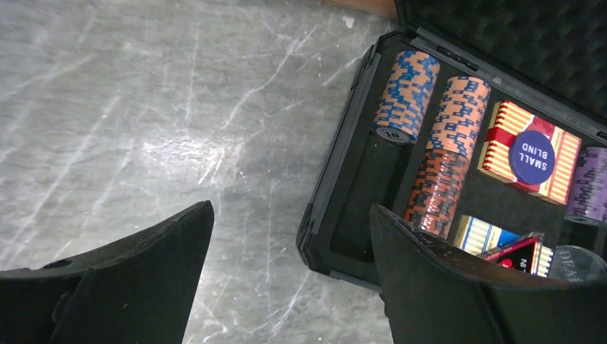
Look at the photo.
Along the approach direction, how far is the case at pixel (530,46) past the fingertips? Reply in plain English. That'd be 0.179 meters.
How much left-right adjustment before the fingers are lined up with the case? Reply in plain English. That's 0.205 meters to the right.
